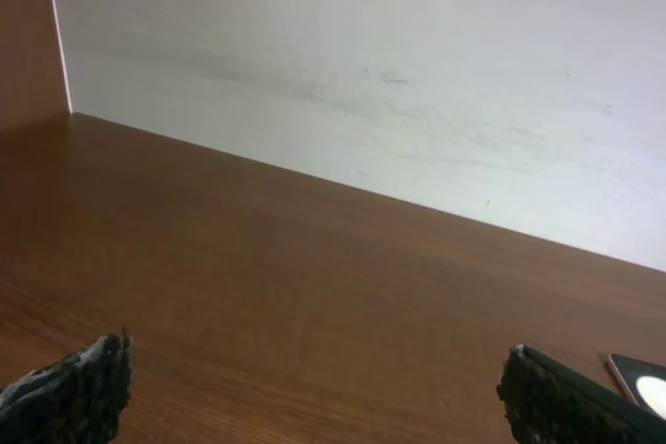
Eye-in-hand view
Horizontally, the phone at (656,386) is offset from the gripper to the right.
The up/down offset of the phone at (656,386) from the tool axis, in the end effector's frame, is 22.0 centimetres down.
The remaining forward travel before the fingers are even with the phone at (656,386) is 18.8 centimetres.
